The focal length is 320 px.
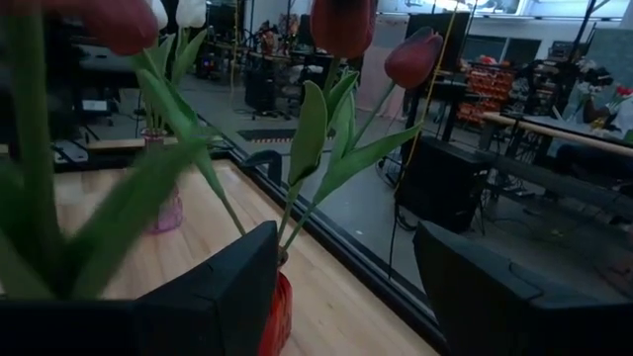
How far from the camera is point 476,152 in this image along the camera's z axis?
2419mm

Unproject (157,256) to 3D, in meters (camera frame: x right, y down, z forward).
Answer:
(-0.212, 0.102, 0.423)

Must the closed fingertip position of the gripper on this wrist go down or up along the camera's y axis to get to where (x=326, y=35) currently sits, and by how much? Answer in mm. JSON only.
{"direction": "up", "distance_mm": 93}

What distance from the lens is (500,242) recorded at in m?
2.268

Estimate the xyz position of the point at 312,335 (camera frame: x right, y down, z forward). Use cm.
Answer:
(-0.8, 16.8, 34.6)

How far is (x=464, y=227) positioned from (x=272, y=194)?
6.992 ft

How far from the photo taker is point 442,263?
0.283ft

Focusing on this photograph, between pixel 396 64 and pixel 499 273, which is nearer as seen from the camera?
pixel 499 273

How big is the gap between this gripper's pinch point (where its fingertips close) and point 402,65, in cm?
18.7

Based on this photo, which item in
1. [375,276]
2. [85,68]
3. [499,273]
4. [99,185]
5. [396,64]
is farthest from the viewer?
[85,68]

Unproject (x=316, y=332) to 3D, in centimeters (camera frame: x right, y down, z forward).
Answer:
(-0.3, 16.7, 35.1)

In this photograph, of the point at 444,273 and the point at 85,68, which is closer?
the point at 444,273

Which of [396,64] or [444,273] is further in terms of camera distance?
[396,64]

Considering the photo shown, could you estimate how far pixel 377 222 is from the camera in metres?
2.320

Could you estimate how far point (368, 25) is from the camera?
6.55 inches

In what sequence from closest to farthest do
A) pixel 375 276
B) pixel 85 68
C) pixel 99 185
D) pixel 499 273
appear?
pixel 499 273 → pixel 375 276 → pixel 99 185 → pixel 85 68

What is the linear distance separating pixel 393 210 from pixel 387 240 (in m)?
0.469

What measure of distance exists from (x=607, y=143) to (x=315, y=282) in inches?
91.80

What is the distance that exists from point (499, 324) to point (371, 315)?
13.76 inches

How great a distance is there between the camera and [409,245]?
6.842ft

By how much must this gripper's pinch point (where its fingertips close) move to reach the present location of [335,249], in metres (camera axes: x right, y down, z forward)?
(0.014, 0.085, 0.369)

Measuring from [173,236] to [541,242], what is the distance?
2.661 metres

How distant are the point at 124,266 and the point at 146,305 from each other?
1.409 ft

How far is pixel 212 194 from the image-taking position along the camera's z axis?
1.973 ft

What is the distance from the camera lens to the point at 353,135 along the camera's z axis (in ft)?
0.929

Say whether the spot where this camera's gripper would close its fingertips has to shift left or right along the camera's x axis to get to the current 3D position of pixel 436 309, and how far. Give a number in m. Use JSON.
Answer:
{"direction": "right", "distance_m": 0.022}

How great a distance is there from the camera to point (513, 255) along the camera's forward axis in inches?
84.17
